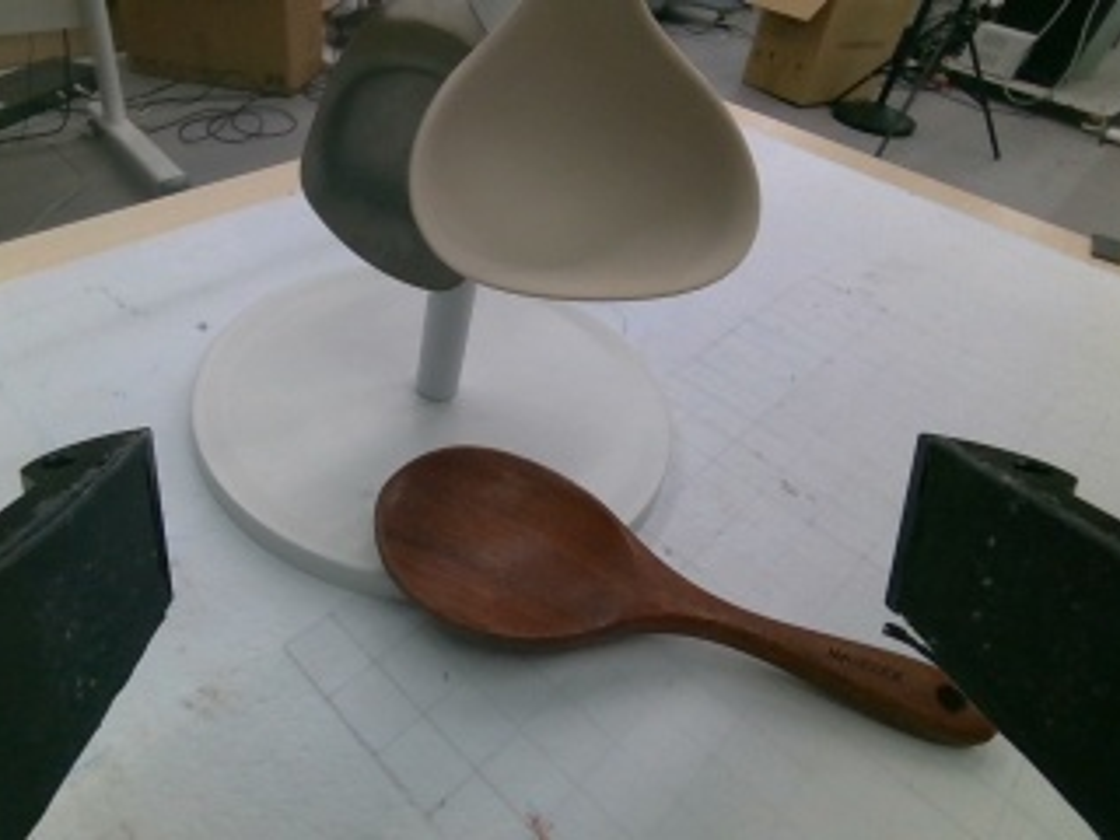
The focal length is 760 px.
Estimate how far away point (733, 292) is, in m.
0.450
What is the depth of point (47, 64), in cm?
206.9
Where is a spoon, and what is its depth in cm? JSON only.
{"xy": [509, 551], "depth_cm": 26.6}
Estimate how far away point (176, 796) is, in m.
0.215
